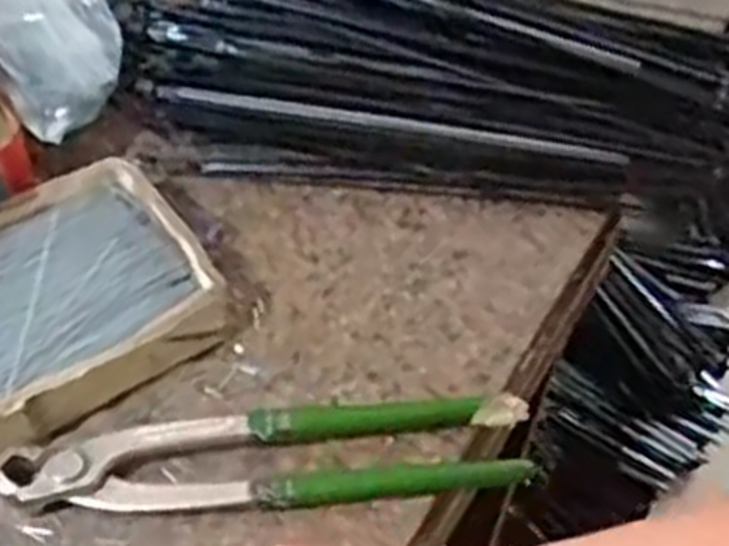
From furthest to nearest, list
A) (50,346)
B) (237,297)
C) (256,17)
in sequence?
(256,17) → (237,297) → (50,346)

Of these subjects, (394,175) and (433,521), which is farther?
(394,175)

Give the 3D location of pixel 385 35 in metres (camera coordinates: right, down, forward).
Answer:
(0.010, -0.109, 0.548)

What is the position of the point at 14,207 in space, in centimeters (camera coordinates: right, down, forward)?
(-14.0, -2.6, 47.0)

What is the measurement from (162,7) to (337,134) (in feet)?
0.33

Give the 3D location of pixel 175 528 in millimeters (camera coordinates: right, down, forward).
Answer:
(-71, 96, 432)

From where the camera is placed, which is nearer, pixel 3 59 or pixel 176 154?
pixel 3 59

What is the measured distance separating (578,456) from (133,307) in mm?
820

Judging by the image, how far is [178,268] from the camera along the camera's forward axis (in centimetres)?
47.9

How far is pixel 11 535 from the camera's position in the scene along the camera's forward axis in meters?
0.43

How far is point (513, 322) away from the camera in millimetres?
498

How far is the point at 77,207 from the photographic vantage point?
0.48 m

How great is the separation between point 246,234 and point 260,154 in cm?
4.3

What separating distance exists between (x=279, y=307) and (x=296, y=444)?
0.07 metres

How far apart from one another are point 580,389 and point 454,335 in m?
0.73

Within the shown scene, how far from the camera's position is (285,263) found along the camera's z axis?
1.676ft

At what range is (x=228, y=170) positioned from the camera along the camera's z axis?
1.763ft

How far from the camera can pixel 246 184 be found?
534 mm

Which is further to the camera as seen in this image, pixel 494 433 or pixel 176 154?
pixel 176 154

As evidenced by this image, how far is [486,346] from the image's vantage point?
0.49 meters

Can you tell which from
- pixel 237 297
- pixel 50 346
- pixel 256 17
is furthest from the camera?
pixel 256 17

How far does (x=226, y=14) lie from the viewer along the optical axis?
0.55 metres

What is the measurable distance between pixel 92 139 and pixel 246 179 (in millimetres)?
74
